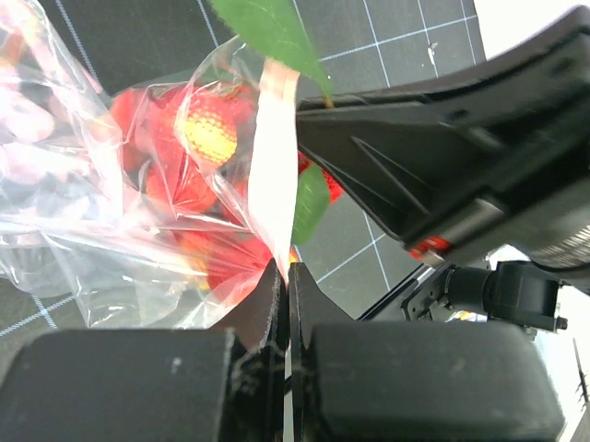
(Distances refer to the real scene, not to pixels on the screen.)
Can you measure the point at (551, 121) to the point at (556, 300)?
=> 0.373 meters
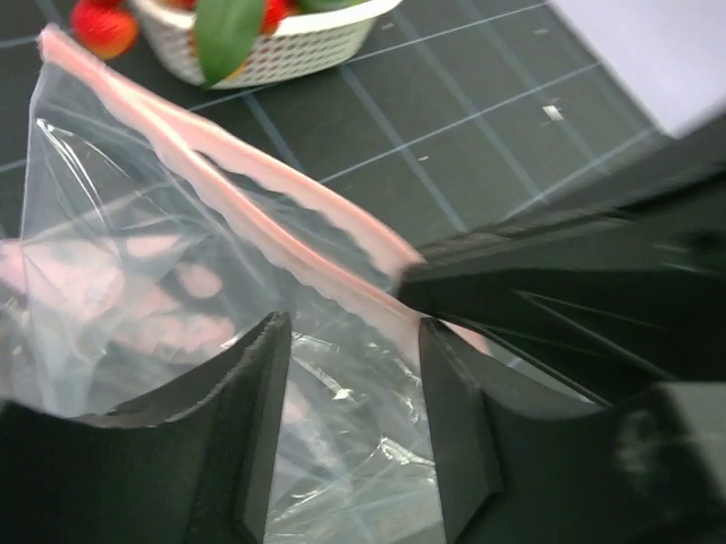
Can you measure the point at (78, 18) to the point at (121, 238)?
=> 0.144 meters
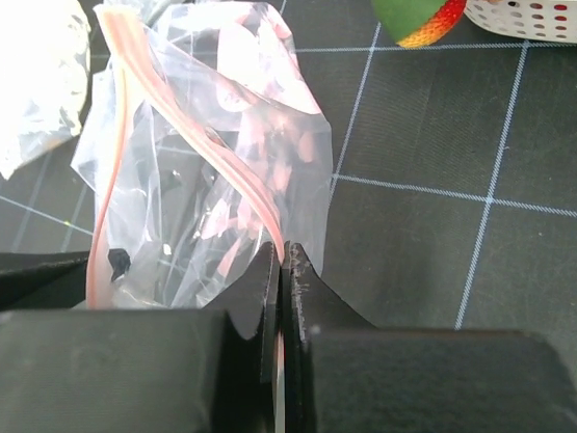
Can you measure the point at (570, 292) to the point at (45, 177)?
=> 0.564 meters
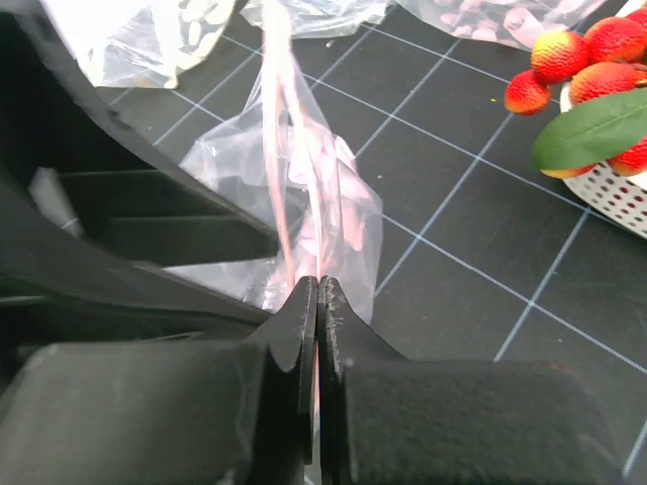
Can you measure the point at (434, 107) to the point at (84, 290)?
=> 0.412 meters
